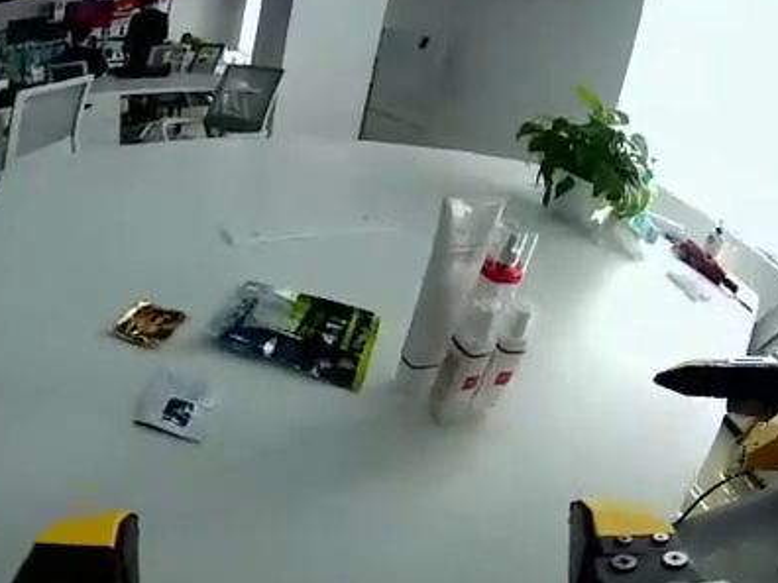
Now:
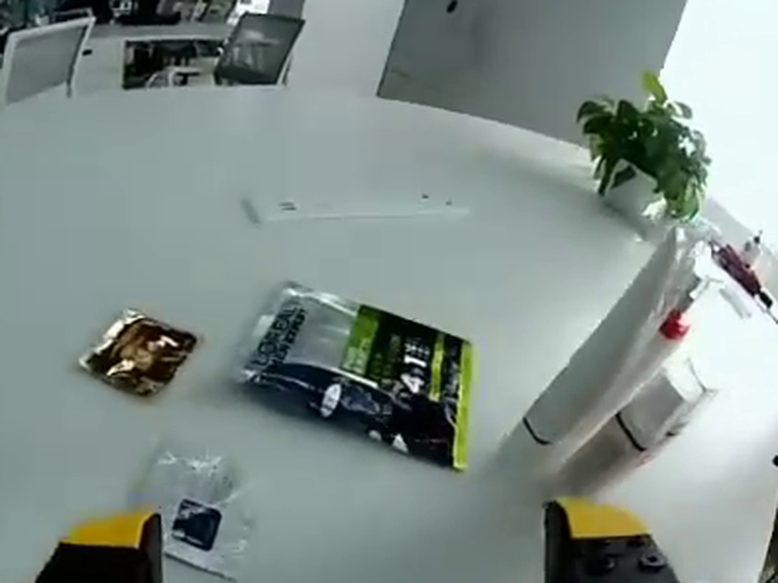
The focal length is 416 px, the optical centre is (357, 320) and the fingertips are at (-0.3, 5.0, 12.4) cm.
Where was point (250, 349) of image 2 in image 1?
[220, 320]
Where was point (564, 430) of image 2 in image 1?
[427, 355]
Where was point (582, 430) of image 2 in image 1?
[440, 354]
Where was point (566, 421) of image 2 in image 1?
[431, 351]
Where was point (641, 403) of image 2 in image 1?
[465, 324]
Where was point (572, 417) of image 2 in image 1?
[434, 347]
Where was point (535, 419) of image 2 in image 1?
[408, 352]
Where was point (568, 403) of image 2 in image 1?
[428, 338]
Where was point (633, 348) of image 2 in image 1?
[461, 290]
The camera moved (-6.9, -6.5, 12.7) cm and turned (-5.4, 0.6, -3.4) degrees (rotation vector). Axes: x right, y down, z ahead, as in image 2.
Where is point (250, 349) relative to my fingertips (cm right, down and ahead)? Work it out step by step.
Match in image 1: (220, 320)
Lens distortion: small
With the camera's turn undone = (220, 320) rotated by (5.4, -0.6, 3.4) degrees = (216, 272)
Parallax in y = 272 - 349 = -77 px
Pixels from centre = 272 - 320 = -48 px
Depth = (focal length * move down - pixels from centre * move ahead) / parallax = (416 * (-6.5) - (-48) * 12.7) / (-77) = (-2704 - (-609.6)) / (-77) = -2094.4 / (-77) = 27.2 cm
Right of the camera ≈ -7.2 cm
Down from the camera ≈ 1.9 cm
Offset = (right, down, depth) - fingertips = (-7.2, 1.9, 27.2) - (-0.3, 5.0, 12.4) = (-6.9, -3.1, 14.8) cm
Between the fingers? no
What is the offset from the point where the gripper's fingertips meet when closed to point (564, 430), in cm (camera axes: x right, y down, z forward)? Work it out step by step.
Match in image 1: (427, 355)
Lens distortion: too large to triangulate
Estimated depth ≈ 21.8 cm
Right of the camera ≈ 12.3 cm
Down from the camera ≈ 6.5 cm
Offset = (right, down, depth) - fingertips = (12.3, 6.5, 21.8) - (-0.3, 5.0, 12.4) = (12.6, 1.5, 9.4) cm
Between the fingers? no
